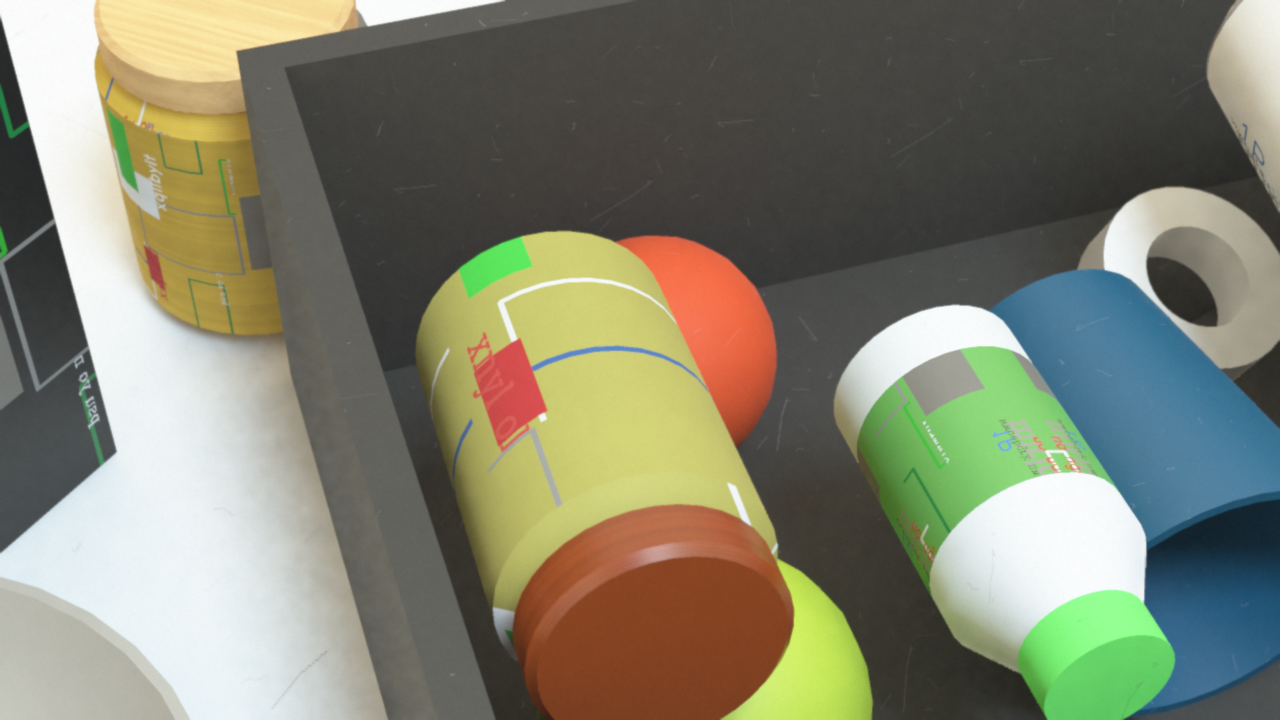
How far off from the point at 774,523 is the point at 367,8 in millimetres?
272

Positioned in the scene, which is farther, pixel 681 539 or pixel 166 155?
pixel 166 155

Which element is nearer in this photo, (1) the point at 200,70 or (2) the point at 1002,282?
(1) the point at 200,70

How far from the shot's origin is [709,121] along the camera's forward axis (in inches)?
23.12

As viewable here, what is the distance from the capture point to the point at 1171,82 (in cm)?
63.5

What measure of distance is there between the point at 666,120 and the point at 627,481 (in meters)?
0.20

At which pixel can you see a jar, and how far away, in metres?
[600,486], 0.409 metres

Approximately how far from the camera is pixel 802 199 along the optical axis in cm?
62.1

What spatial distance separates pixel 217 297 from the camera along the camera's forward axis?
0.61m

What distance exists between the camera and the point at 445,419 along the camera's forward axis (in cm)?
45.8

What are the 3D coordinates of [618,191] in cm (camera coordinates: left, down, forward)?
(0.6, -4.8, 59.5)

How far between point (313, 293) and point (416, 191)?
104 millimetres

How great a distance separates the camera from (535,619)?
15.90 inches

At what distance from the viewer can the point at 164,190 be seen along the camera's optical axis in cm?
58.7

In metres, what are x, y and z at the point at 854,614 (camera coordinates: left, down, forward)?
(-0.057, 0.068, 0.557)

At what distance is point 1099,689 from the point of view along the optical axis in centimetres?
44.1

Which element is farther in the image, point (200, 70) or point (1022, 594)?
point (200, 70)

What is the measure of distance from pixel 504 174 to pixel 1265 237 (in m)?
0.22
